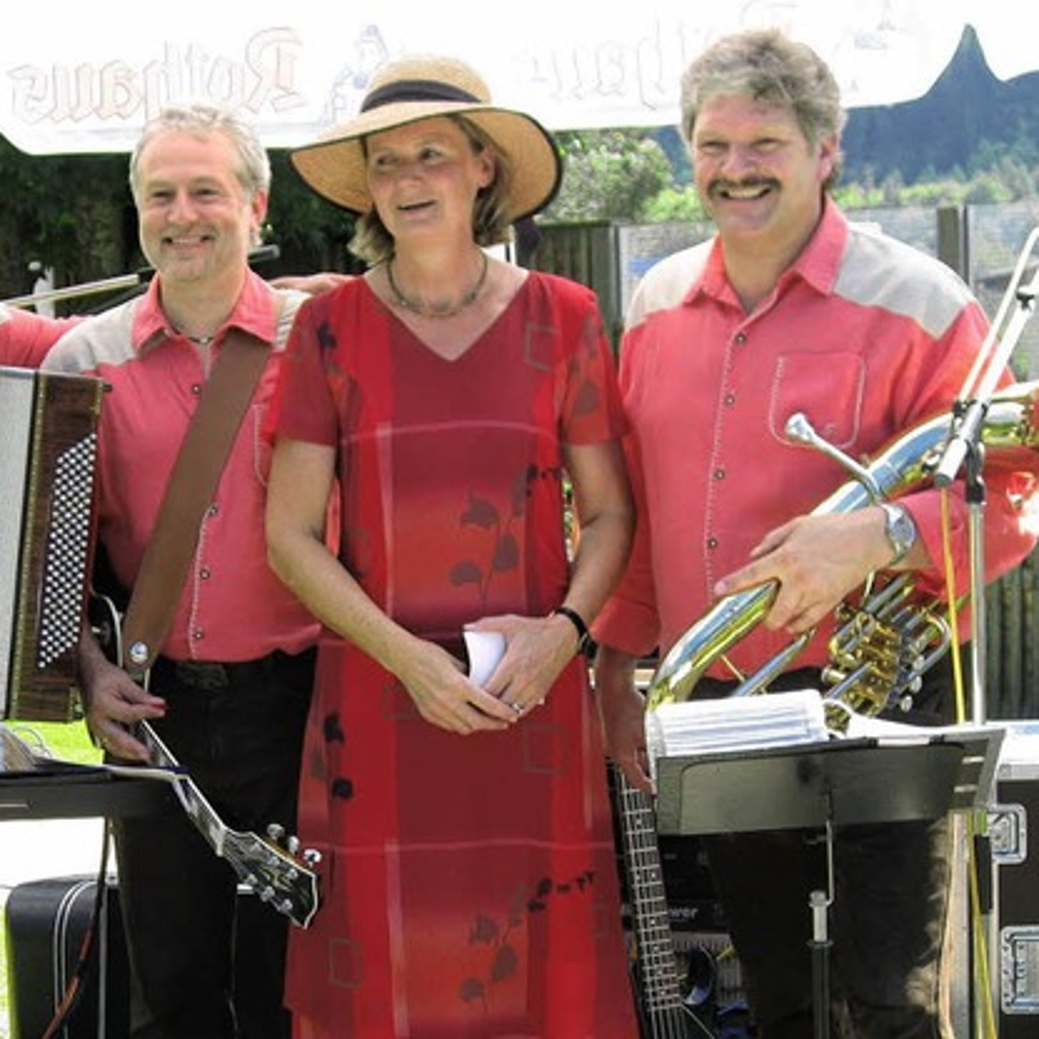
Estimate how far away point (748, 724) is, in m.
3.121
